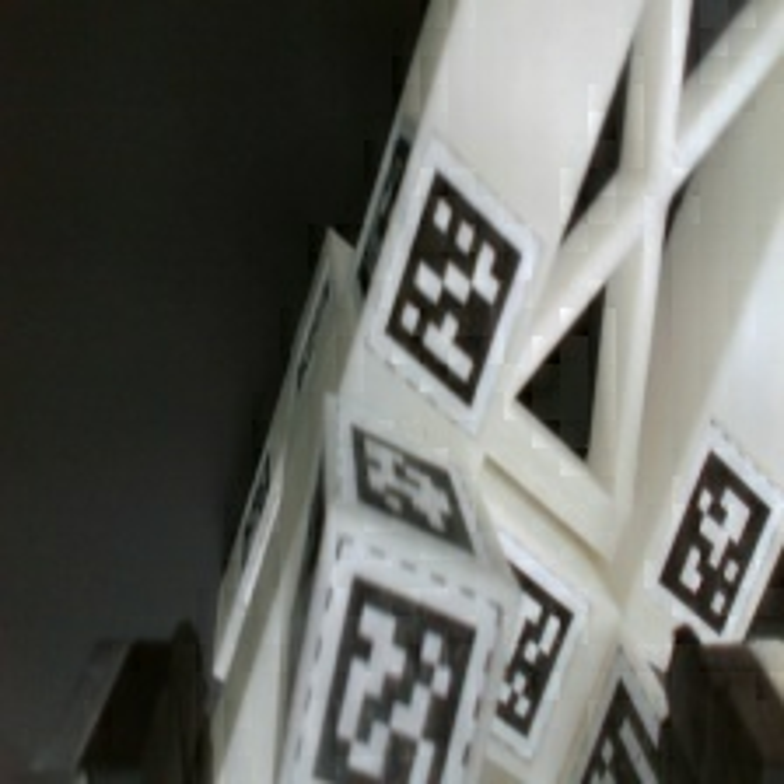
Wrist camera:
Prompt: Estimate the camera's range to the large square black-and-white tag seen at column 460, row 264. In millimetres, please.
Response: 103

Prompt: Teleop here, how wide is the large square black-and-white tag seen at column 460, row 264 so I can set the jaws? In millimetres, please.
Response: 25

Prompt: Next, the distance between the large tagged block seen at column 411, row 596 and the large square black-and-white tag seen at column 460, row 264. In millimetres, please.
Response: 39

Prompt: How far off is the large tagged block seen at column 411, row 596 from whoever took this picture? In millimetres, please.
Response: 79

